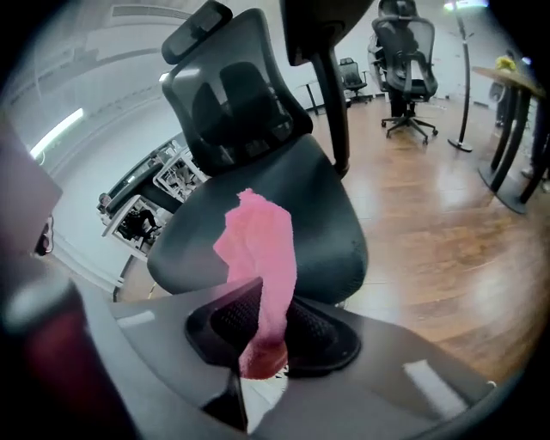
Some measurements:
Query: distance from the surface at (177, 205) to the surface at (254, 145), in cm? Just the number.
Result: 34.6
Query: Can you tell me whether the surface at (383, 188) or the surface at (254, 145) is closer to the camera?
Result: surface at (254, 145)
Query: Which sits closer to the camera, the surface at (177, 205) or the surface at (367, 149), in this frame?
Result: surface at (177, 205)
